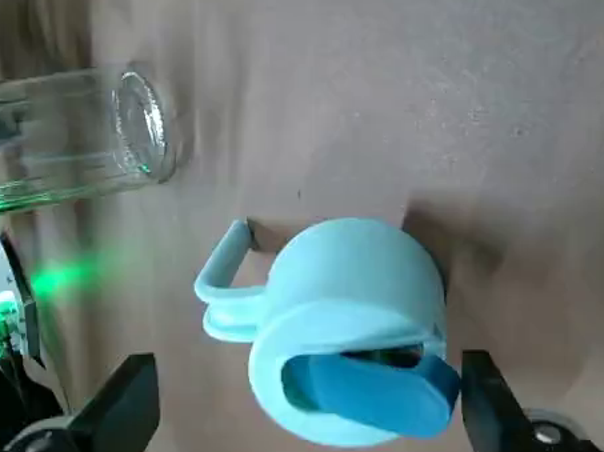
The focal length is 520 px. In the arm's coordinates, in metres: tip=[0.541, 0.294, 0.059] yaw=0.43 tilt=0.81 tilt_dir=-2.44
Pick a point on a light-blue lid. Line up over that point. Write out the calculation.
Light-blue lid: pixel (348, 312)
Going straight down, the gripper lands at: (313, 356)
Gap right in the picture ~ 0.014 m
Gap up in the picture ~ 0.020 m
Picture right, in the arm's axes = (cos(yaw), sin(yaw)) = (cos(0.43), sin(0.43)) = (0.909, 0.417)
Picture up, in the arm's axes = (-sin(yaw), cos(yaw)) = (-0.417, 0.909)
Move = gap right * picture right + gap up * picture up = 0.014 * (0.909, 0.417) + 0.020 * (-0.417, 0.909) = (0.004, 0.024) m
Target = tip + move = (0.541, 0.294) + (0.004, 0.024) = (0.545, 0.318) m
Distance to move = sqrt(0.004**2 + 0.024**2) = 0.024 m
Lined up to begin with (within 0.02 m)? 0.024 >= 0.02, so no
